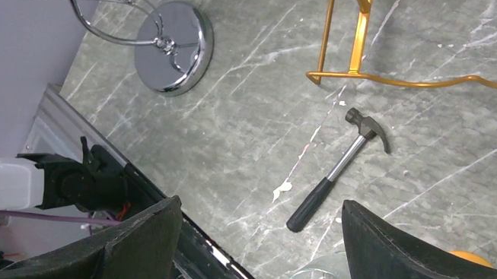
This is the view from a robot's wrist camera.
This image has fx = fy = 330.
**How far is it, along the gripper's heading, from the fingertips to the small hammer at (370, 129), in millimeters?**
roughly 190 millimeters

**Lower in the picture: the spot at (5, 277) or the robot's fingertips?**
the spot at (5, 277)

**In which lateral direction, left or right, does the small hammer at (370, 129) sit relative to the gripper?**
right

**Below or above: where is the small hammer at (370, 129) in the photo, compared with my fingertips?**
above

